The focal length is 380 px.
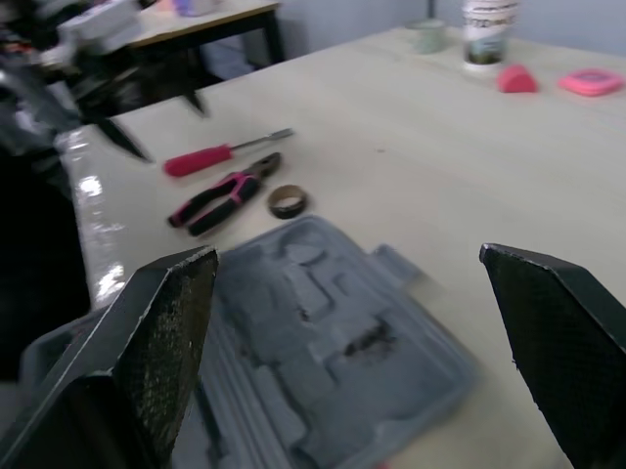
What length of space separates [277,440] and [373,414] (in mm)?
56

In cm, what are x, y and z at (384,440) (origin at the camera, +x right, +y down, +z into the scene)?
(3.9, 10.9, 19.9)

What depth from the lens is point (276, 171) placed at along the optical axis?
447 mm

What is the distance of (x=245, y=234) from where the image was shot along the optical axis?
36.8cm

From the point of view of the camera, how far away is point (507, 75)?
500 mm

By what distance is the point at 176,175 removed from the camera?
47.3cm

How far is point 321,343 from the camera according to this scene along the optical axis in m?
0.255

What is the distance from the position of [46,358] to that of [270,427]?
18.6 cm

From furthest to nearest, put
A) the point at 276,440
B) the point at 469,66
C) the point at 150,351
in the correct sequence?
the point at 469,66, the point at 276,440, the point at 150,351

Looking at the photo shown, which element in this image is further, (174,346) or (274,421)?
(274,421)

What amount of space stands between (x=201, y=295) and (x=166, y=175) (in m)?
0.437

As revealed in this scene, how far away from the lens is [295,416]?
21.9cm

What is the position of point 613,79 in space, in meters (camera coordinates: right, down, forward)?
(0.376, -0.188, 0.467)

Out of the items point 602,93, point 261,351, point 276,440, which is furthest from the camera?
point 602,93

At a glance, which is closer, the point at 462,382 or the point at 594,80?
the point at 462,382

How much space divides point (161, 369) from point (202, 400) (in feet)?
0.622

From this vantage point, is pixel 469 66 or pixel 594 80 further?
pixel 469 66

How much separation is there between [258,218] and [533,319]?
0.324m

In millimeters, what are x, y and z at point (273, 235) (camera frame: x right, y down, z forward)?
(-32, 3, 337)

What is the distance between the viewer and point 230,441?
211 millimetres

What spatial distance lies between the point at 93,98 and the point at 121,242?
156 millimetres

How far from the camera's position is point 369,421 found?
8.47 inches

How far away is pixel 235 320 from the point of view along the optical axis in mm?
286
